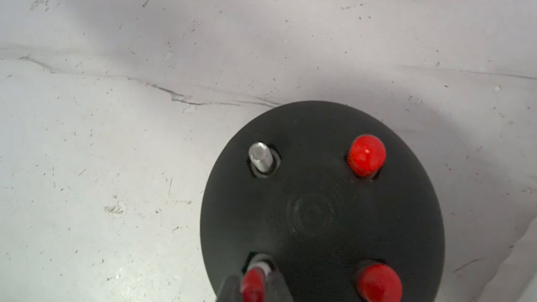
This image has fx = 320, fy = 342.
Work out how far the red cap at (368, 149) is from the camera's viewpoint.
The red cap at (368, 149) sits about 11.4 centimetres away.
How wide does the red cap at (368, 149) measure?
1.4 centimetres or so.
